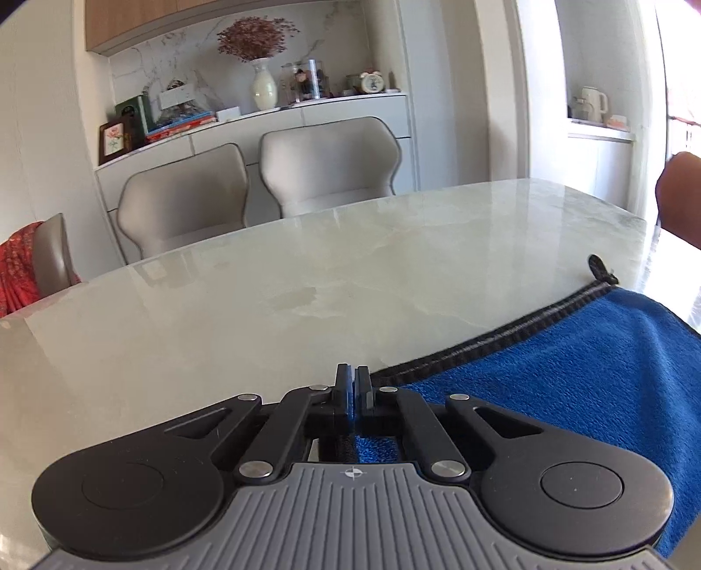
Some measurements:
When point <242, 308> and point <368, 27> are compared by distance to the camera, the closer is point <242, 308>.
From where the picture was taken, the sideboard at <307, 114> is about 1058 mm away.
Point <384, 423> sits 99 mm from the camera.
How much farther point <435, 31> is than point <199, 445> from the camera: 908 mm.
